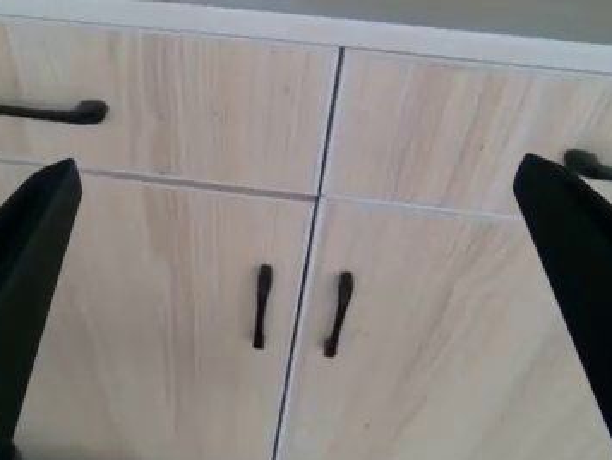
Which one is closer up, the spot at pixel x=468, y=297 or the spot at pixel x=271, y=42?
the spot at pixel x=271, y=42
At which pixel can you see any drawers, and how far away, in centimeters?
x=23, y=79, 37.2 cm
